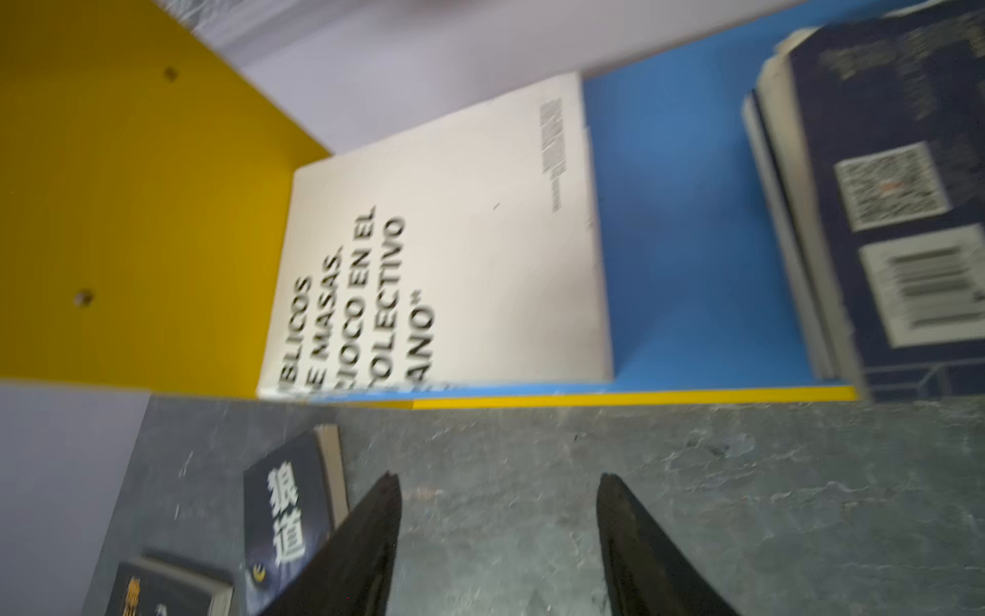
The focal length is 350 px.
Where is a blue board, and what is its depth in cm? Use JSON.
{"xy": [703, 317], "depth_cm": 17.2}
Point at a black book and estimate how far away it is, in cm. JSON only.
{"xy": [155, 589], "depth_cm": 42.8}
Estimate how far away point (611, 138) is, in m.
0.221
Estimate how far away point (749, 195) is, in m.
0.180
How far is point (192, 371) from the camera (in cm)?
19.1
